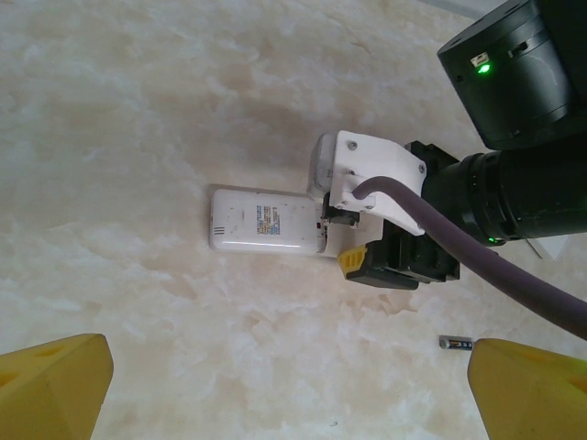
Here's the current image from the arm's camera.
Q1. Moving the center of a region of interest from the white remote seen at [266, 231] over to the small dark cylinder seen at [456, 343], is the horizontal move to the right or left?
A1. right

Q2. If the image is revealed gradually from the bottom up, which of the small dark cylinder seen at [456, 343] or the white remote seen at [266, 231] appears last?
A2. the white remote

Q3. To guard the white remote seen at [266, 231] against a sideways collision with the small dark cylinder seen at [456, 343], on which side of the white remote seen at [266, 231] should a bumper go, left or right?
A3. right

